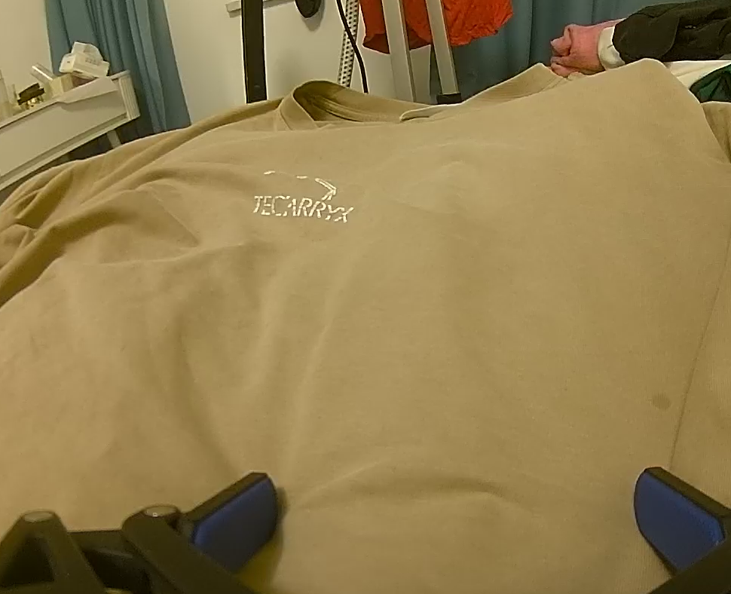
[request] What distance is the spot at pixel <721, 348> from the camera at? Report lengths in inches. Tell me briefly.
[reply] The spot at pixel <721, 348> sits about 5.6 inches away.
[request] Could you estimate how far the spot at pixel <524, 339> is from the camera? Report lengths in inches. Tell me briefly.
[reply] Approximately 6.7 inches.
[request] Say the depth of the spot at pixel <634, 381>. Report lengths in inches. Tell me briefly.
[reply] 5.8 inches, roughly.
